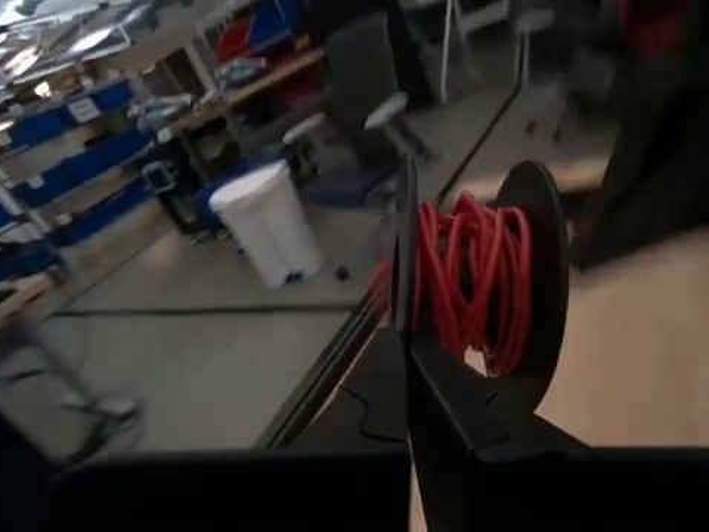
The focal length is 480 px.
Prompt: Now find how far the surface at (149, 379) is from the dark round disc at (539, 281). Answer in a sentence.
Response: The Euclidean distance from the dark round disc at (539, 281) to the surface at (149, 379) measures 269.8 cm.

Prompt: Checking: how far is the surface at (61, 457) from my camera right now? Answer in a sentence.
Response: The surface at (61, 457) lies at roughly 219.1 cm from the camera.

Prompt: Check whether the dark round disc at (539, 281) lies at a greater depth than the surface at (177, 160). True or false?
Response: false

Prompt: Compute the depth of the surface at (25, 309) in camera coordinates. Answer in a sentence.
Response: Measured from the camera, the surface at (25, 309) is 219.4 cm away.

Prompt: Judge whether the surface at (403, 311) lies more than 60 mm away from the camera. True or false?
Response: true

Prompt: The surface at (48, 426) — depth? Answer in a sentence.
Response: The camera is separated from the surface at (48, 426) by 250.6 cm.

